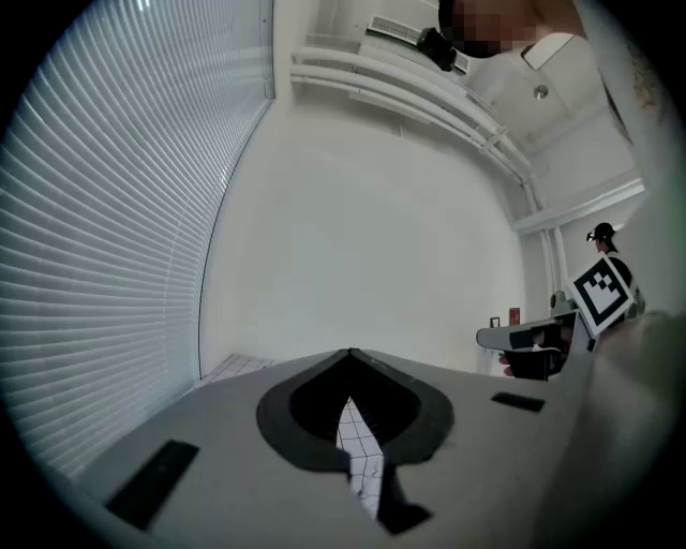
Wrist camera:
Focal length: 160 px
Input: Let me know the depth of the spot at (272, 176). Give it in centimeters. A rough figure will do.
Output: Depth: 92 cm.
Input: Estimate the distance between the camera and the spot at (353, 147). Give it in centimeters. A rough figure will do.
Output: That's 108 cm.
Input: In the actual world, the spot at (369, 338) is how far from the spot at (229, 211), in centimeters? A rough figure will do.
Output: My estimate is 99 cm.
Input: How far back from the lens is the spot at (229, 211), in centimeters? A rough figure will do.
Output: 65 cm.
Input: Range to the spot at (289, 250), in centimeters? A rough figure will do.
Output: Around 89 cm.
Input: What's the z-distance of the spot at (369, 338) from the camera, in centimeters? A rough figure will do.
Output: Roughly 90 cm.
